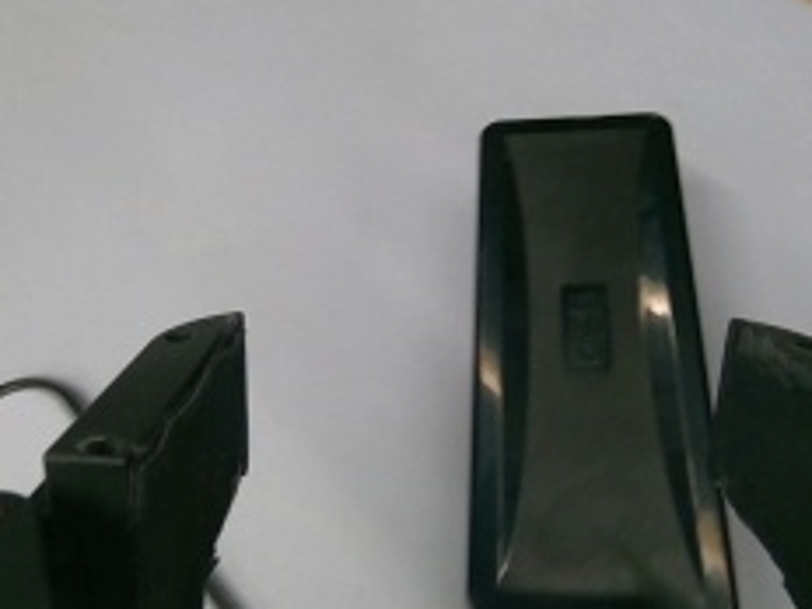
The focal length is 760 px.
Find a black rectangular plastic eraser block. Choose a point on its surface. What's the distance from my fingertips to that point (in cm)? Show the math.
Where the fingertips would meet: pixel (464, 351), depth ≈ 11.2 cm
Black rectangular plastic eraser block: pixel (600, 551), depth ≈ 14.6 cm
Ahead = object depth − fingertip depth = 14.6 − 11.2 = 3.4 cm
Right of the fingertips ≈ 2.9 cm
Down from the fingertips ≈ 4.0 cm
Straight-line distance = √(ahead² + right² + down²) = √(3.4² + 2.9² + 4.0²) = 6.0 cm
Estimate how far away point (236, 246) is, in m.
0.23
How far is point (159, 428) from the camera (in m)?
0.07
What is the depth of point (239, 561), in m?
0.18
